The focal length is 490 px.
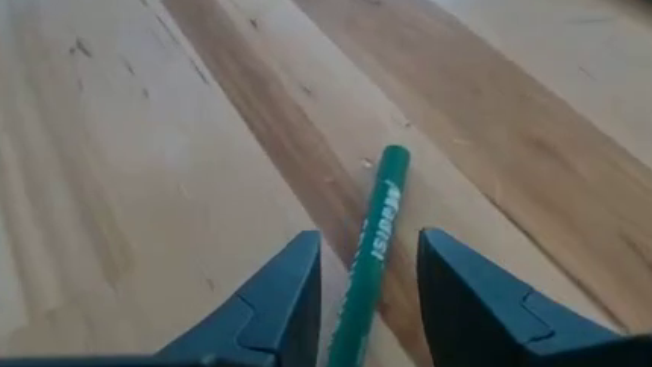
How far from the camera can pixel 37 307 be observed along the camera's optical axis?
13.4 cm

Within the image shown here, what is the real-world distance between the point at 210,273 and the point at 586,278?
0.317ft

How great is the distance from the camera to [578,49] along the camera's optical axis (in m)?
0.168

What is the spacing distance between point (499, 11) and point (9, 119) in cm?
18.7

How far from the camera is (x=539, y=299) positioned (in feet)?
0.231

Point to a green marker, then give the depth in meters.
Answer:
[366,269], 0.124 meters

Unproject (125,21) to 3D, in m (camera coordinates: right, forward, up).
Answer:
(-0.085, 0.205, 0.069)

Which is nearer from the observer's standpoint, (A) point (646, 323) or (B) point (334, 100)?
(A) point (646, 323)

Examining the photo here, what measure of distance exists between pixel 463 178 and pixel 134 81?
125 millimetres

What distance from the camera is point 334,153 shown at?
0.153 m

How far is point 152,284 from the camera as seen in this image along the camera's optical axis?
0.134m

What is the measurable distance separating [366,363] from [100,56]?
6.15 inches

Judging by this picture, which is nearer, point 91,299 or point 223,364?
point 223,364

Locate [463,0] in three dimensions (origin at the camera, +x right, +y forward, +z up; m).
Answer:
(0.053, 0.189, 0.071)

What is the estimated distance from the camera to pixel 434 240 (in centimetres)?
9.6

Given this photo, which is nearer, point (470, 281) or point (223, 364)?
point (223, 364)

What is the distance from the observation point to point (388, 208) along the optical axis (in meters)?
0.134

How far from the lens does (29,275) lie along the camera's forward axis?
5.50 inches
